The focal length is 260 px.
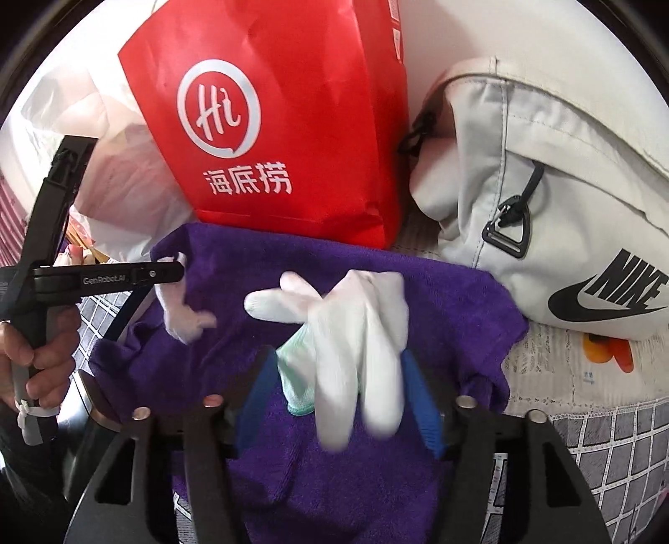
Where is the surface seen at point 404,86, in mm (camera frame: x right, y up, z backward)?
(53, 164, -162)

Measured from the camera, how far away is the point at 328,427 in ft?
0.28

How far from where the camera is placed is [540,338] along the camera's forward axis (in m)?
0.16

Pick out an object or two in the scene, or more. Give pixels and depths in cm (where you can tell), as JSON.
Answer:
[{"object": "grey Nike bag", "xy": [544, 168], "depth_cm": 10.2}, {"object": "red bag", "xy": [272, 105], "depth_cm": 12.9}, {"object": "mint cuff", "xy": [298, 376]}, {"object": "towel", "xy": [376, 460], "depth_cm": 13.0}]

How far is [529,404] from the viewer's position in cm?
13.1

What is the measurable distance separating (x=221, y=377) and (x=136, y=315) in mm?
145

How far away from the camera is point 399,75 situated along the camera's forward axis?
0.484 feet

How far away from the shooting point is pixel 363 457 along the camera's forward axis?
13.3 centimetres

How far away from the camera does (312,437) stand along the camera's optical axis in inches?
5.72

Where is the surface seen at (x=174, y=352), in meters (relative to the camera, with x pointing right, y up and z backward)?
(-0.154, -0.063, -0.199)

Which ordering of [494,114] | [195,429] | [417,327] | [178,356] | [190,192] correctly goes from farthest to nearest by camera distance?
[190,192] → [178,356] → [417,327] → [494,114] → [195,429]

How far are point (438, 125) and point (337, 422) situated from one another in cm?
20.5

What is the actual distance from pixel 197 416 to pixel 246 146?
6.87 inches

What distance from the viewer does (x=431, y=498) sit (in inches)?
4.14

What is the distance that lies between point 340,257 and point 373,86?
0.13 m

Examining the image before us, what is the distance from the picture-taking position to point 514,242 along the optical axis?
0.442 ft

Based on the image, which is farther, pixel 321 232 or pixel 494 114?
pixel 321 232

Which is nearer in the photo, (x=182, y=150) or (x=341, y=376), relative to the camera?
(x=341, y=376)
